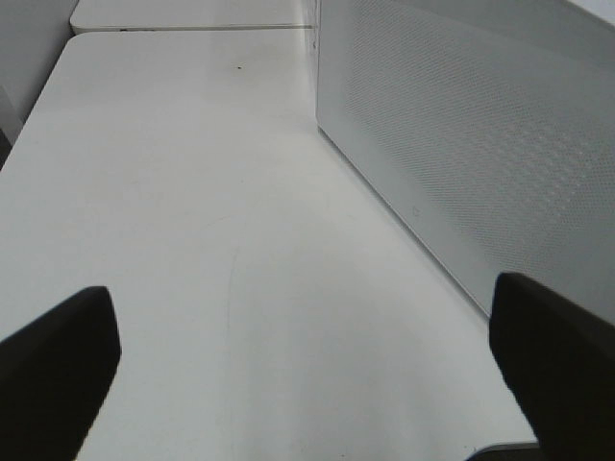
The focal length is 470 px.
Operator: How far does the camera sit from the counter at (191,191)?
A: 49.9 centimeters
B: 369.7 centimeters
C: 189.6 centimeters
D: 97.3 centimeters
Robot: A
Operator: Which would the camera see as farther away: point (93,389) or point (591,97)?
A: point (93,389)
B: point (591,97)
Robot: B
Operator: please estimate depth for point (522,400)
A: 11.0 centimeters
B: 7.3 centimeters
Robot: A
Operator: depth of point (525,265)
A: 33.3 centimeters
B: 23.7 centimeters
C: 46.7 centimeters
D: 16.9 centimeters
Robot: A
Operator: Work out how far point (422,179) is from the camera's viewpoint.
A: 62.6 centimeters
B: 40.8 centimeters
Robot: B
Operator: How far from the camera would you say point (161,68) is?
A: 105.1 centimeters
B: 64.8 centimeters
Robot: B
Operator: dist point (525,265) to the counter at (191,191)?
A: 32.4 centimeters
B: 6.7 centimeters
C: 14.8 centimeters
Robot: A
